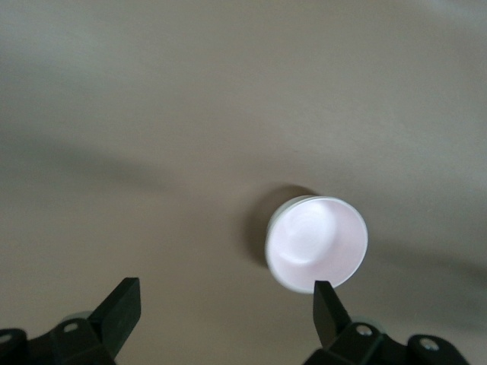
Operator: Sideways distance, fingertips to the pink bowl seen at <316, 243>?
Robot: 96 mm to the right
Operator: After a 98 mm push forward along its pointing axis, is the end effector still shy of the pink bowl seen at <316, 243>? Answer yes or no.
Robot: Yes
